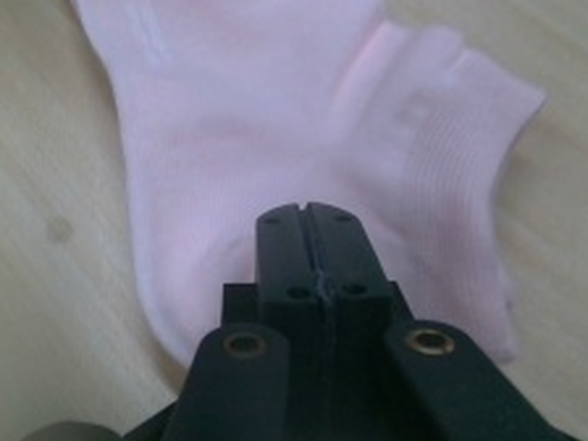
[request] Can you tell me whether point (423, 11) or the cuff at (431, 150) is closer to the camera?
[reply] That would be the cuff at (431, 150).
